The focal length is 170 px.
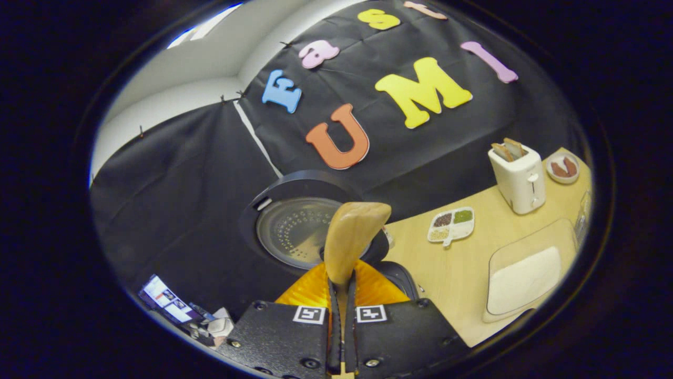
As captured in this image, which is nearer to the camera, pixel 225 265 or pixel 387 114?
pixel 387 114

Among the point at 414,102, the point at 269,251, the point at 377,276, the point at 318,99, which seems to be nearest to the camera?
the point at 377,276

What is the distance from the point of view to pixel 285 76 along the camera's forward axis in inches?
30.20

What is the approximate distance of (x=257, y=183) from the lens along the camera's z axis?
0.849m

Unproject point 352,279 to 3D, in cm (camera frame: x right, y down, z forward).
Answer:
(1.0, 6.9, 10.3)

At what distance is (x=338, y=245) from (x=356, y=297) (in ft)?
0.127

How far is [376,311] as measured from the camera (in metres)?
0.060

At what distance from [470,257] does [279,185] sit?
503mm

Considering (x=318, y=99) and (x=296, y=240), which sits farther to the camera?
(x=318, y=99)

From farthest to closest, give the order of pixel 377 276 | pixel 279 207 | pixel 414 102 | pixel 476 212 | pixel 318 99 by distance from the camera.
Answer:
pixel 318 99
pixel 414 102
pixel 476 212
pixel 279 207
pixel 377 276

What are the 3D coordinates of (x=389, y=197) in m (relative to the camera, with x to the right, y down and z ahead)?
(0.249, 0.025, 0.777)

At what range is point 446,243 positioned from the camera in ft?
1.415

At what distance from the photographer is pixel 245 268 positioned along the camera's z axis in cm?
85.3

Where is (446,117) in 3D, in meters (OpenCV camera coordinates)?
(0.453, -0.353, 0.530)

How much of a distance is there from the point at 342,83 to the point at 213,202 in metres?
1.117

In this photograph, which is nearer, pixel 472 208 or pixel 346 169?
pixel 472 208

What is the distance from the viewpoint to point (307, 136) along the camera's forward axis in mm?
860

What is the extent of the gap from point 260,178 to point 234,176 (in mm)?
158

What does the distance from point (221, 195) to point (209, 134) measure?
46.8cm

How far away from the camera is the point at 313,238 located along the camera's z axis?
11.15 inches

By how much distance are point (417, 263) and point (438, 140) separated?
0.549m

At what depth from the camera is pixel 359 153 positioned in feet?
2.544

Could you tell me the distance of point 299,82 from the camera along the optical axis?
29.59 inches
